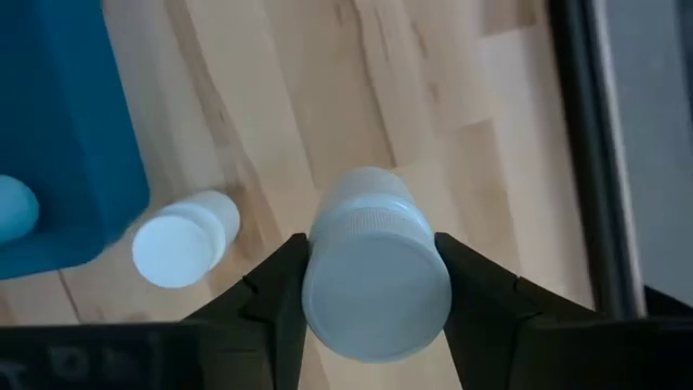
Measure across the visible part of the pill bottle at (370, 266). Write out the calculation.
Real size ≈ 3.5 cm
Endpoints: (302, 292), (434, 244)
Apparent size = √((434 − 302)² + (292 − 244)²) = 140 px
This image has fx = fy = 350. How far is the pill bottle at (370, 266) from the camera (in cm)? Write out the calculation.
Depth = focal length × real size ÷ apparent size = 350 × 3.5 ÷ 140 = 8.8 cm
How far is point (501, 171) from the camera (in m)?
0.256
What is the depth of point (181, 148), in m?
0.226
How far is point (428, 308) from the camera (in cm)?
8.7
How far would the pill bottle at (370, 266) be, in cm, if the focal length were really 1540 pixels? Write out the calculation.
Depth = focal length × real size ÷ apparent size = 1540 × 3.5 ÷ 140 = 38.5 cm
